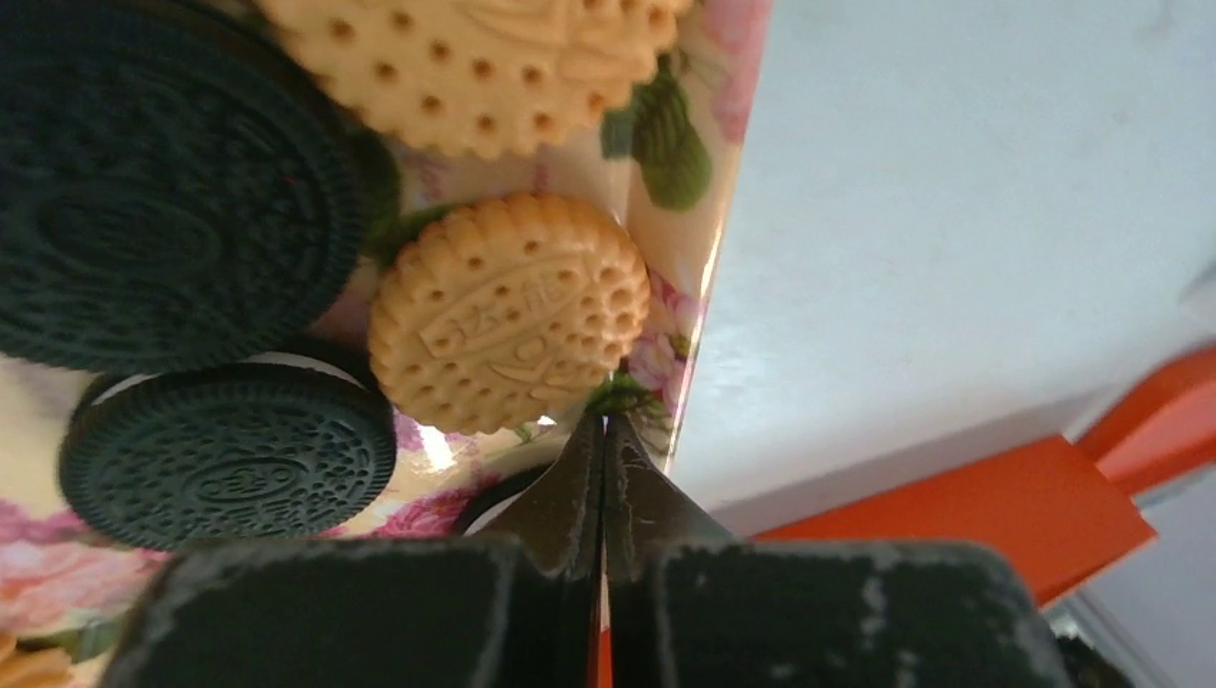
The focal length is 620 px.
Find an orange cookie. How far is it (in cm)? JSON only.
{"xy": [512, 300], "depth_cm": 9.5}
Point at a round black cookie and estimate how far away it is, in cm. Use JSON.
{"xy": [243, 450], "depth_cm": 9.5}
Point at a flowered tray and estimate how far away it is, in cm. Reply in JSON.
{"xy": [73, 579], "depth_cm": 11.6}
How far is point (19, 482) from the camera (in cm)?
9.6
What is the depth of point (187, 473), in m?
0.093
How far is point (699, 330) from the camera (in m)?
0.115
